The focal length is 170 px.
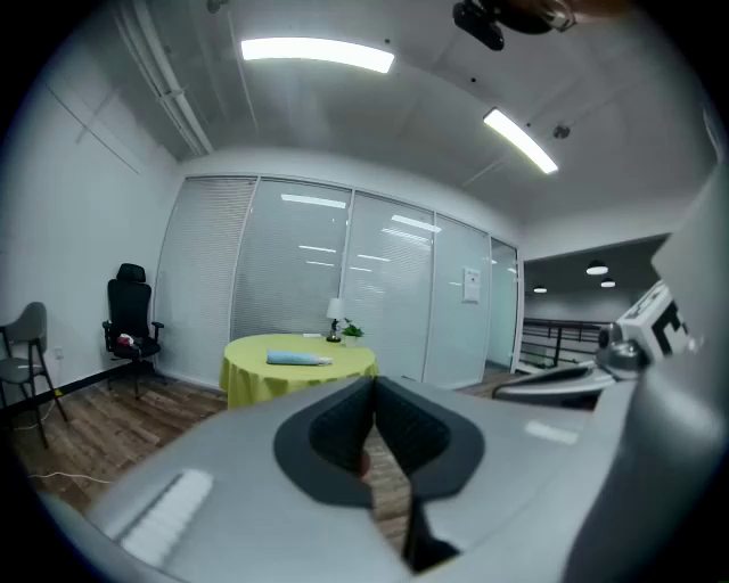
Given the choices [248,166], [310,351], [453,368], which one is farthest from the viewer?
[453,368]

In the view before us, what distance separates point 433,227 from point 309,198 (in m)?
1.57

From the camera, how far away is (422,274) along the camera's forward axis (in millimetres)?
2005

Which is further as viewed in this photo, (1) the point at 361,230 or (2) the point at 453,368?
(2) the point at 453,368

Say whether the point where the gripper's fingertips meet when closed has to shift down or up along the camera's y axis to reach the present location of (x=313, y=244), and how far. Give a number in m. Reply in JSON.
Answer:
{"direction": "up", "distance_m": 0.541}

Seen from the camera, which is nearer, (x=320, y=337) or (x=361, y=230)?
(x=320, y=337)

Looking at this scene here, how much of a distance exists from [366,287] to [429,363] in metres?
1.23

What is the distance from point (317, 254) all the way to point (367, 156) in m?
1.51

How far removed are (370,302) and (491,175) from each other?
134.58 inches

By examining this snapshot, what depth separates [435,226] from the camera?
2115 millimetres

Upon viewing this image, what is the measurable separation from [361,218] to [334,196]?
1.336ft

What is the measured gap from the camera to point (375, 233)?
188.1 centimetres

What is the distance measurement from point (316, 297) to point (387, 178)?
174.7cm

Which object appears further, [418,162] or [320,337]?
[418,162]

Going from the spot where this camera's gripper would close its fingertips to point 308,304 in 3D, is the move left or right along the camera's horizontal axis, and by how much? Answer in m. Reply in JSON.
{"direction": "left", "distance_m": 0.610}

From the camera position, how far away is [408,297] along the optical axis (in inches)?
76.24

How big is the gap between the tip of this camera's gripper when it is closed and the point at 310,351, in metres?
1.09

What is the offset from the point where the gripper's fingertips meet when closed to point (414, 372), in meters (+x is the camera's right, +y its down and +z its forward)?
(0.537, 0.929, 1.790)

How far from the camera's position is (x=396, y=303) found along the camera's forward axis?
1894mm

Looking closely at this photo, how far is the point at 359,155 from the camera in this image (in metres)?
1.90

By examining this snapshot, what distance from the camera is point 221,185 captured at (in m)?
1.45

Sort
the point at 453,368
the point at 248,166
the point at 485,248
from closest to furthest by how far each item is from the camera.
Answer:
the point at 248,166 → the point at 453,368 → the point at 485,248

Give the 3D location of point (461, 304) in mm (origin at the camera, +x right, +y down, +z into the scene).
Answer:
(1262, 185, 2147)

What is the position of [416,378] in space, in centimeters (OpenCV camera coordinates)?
(57.9, 106.3, 190.4)

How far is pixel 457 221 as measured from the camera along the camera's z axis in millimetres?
2222

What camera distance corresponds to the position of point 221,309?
1.42 metres

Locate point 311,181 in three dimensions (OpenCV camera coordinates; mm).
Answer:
(-649, -1251, 1713)
